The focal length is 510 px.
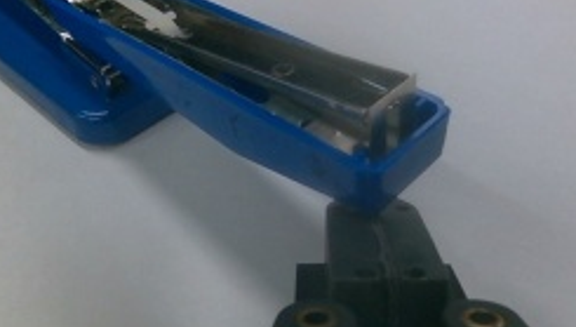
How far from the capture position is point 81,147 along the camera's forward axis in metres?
0.152

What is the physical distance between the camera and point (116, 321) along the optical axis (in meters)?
0.119

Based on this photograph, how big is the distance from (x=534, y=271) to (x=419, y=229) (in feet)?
0.203

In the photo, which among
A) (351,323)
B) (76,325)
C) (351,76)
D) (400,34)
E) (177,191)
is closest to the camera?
(351,323)

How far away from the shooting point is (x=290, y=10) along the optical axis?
0.199 metres

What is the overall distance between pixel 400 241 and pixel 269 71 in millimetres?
38

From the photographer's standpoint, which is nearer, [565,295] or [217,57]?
[217,57]

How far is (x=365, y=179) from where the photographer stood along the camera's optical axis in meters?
0.081

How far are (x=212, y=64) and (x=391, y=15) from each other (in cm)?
12.1

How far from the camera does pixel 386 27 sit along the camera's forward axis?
7.67 inches

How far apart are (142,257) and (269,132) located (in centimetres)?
6.1

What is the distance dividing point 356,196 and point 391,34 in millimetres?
123

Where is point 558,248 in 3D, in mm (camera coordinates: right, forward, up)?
(75, 136, -23)

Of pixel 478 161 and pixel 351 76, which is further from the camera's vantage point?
pixel 478 161

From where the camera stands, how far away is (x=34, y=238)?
132 millimetres

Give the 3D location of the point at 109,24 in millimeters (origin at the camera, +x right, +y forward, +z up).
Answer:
(-44, 134, 34)

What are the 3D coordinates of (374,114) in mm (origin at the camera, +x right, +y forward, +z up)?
(14, 81, 8)

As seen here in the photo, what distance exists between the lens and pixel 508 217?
14.2 cm

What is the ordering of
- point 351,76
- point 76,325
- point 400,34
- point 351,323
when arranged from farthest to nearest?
point 400,34, point 76,325, point 351,76, point 351,323

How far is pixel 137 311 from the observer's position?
4.74 inches

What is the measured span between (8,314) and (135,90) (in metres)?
0.067

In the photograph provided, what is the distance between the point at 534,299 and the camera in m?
0.125

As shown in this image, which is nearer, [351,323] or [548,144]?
[351,323]
